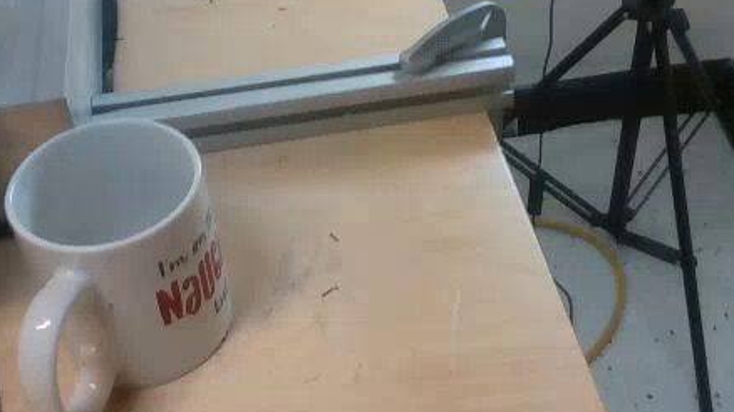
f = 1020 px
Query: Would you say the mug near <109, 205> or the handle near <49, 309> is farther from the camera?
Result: The mug is farther.
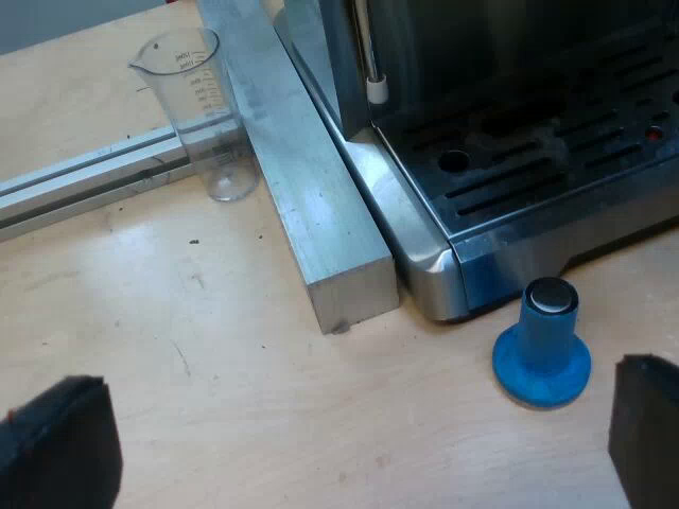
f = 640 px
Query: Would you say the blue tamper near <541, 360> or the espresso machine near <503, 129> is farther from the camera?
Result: The espresso machine is farther.
